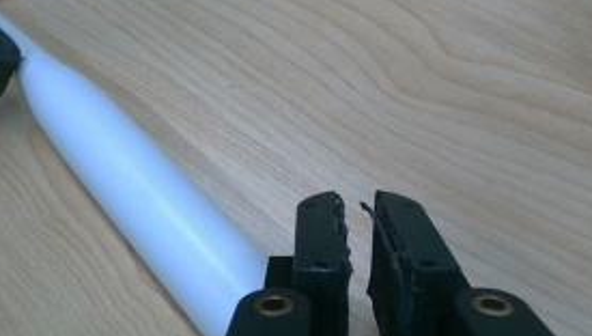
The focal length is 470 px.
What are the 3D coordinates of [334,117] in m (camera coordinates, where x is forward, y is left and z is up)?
(0.164, -0.014, 0.017)

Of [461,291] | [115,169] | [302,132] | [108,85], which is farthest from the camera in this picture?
[108,85]

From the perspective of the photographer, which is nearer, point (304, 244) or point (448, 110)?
point (304, 244)

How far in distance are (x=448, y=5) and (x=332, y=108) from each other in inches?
2.72

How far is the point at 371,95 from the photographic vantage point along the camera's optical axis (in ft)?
0.55

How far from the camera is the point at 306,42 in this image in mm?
187

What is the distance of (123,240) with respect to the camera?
0.15 metres

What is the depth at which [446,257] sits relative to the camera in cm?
7.5

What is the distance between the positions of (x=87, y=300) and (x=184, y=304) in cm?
4.8

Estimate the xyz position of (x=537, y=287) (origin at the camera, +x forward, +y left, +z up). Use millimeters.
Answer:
(122, -66, -32)

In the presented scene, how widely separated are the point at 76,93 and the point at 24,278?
6.0 centimetres

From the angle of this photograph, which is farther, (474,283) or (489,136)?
(489,136)

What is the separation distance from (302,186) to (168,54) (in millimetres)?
85

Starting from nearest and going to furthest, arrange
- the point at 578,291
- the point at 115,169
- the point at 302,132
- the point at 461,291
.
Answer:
the point at 461,291
the point at 578,291
the point at 115,169
the point at 302,132

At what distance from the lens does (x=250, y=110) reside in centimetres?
17.1

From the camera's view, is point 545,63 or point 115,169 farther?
point 545,63

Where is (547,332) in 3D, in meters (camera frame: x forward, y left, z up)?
(0.061, -0.035, -0.023)

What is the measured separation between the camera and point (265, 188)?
0.15 meters

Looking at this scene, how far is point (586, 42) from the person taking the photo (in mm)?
169

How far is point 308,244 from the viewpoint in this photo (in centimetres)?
8.0

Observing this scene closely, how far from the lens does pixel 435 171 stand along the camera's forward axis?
0.482 feet

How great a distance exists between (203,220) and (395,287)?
49 millimetres

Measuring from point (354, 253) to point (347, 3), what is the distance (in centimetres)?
11.8
